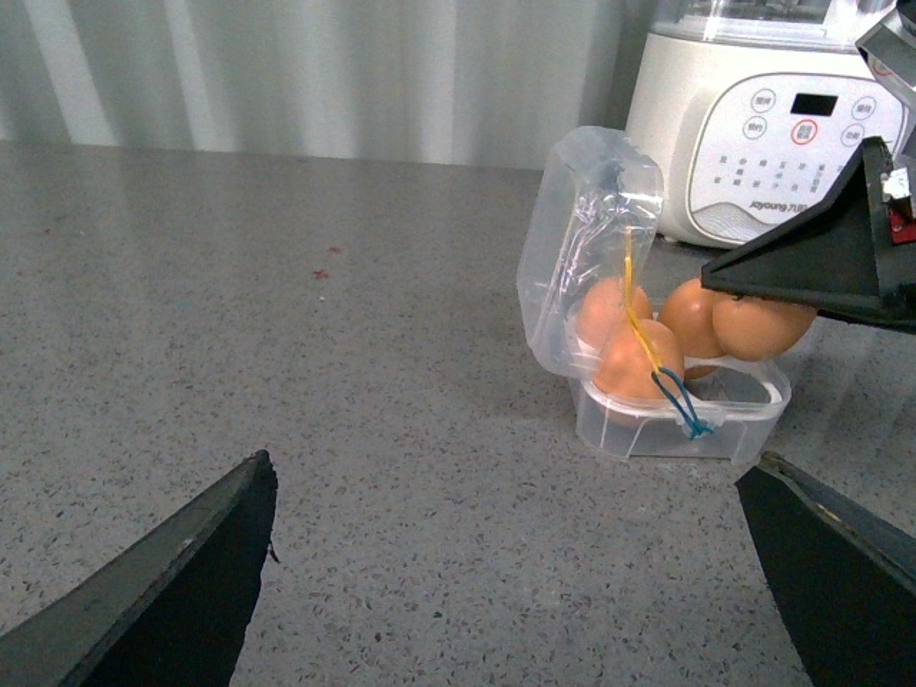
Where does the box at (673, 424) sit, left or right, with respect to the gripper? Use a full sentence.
Aligning the TCP with the box at (673, 424) requires a shift to the right.
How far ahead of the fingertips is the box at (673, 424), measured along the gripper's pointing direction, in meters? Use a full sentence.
Depth-wise, along the approach, the box at (673, 424) lies in front of the fingers by 0.132 m.
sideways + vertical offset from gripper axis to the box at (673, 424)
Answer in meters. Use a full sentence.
In gripper coordinates, pointing the fingers straight at the box at (673, 424) calls for a shift of 0.090 m right and 0.089 m down.
